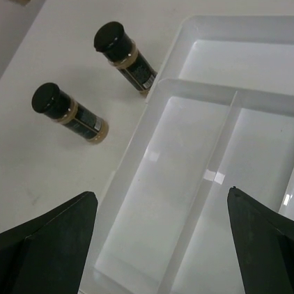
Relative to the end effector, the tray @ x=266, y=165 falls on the right.
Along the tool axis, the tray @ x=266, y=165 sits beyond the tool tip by 10 centimeters.
